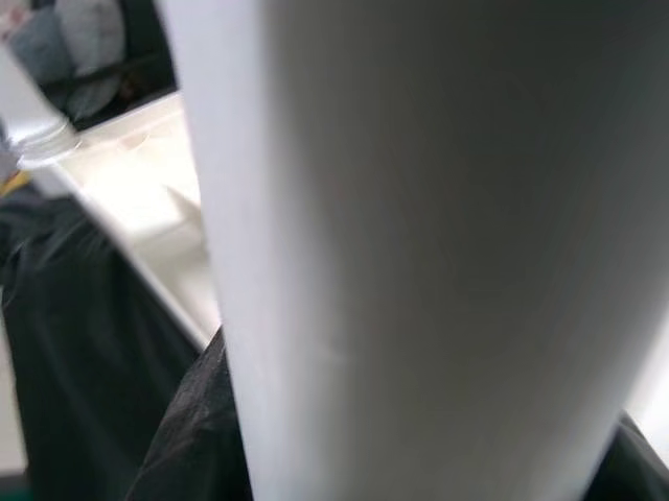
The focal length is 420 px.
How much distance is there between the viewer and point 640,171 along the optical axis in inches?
1.82

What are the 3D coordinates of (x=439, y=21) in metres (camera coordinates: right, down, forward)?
(0.009, -0.020, 0.038)

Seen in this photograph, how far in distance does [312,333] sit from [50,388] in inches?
9.59

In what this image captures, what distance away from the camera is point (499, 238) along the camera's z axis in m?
0.046

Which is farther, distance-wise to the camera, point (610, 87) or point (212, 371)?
point (212, 371)

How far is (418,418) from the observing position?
5.6 cm

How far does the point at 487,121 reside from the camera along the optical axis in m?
0.041

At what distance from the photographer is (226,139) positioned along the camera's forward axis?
0.055 m

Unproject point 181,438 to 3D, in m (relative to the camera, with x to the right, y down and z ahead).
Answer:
(-0.022, 0.028, 0.060)

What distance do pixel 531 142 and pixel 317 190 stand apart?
23 millimetres

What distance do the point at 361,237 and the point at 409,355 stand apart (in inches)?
0.66

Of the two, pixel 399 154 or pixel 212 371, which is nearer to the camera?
pixel 399 154

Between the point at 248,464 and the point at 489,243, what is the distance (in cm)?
4.8

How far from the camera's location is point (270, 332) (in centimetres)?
5.7

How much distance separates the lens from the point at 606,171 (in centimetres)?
4.5

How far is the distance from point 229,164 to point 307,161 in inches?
0.59

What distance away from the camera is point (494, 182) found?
0.043m

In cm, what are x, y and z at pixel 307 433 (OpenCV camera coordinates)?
(-0.4, 2.7, 6.0)

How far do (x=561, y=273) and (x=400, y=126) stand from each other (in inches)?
1.02

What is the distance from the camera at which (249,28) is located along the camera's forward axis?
0.042 meters
